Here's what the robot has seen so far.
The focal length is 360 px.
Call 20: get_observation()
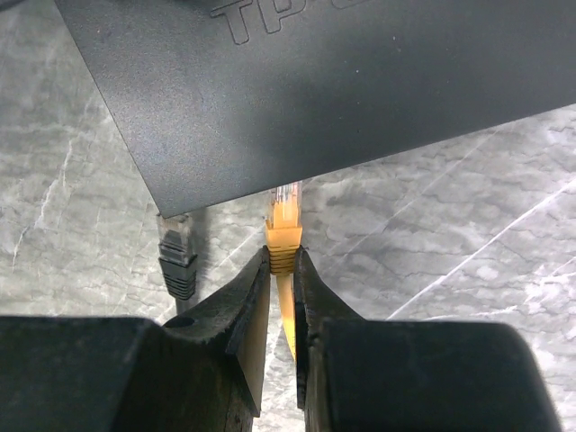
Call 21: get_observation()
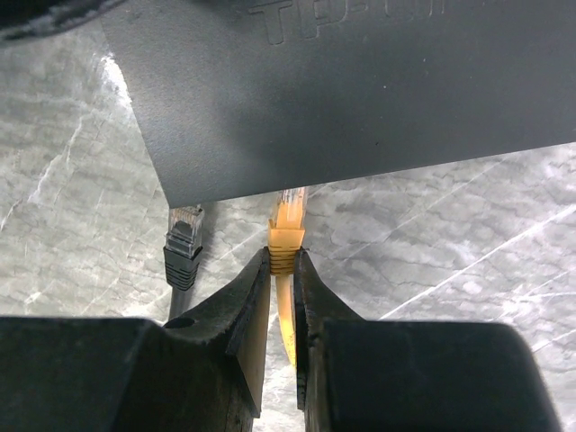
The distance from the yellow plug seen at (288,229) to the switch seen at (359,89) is 2 inches.
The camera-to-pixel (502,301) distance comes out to 7 inches.
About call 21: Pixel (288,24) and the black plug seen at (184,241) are 3 inches apart.
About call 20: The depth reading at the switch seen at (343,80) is 4 inches.
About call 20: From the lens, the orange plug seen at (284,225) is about 5 inches away.
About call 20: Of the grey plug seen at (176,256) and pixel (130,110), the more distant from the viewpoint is the grey plug seen at (176,256).
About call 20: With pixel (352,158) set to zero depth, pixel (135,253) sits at 2 inches.
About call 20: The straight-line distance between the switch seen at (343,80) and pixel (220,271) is 4 inches.
